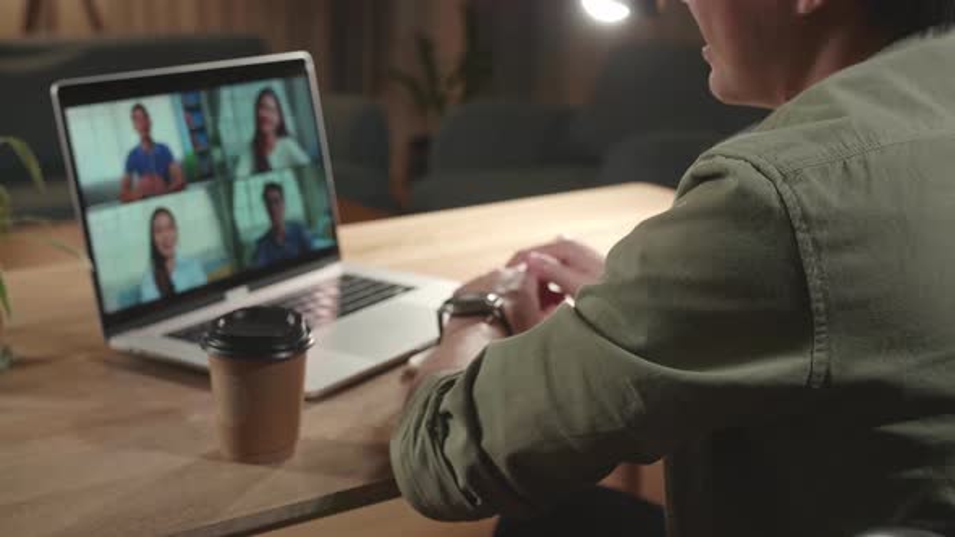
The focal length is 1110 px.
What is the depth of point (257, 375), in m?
0.934
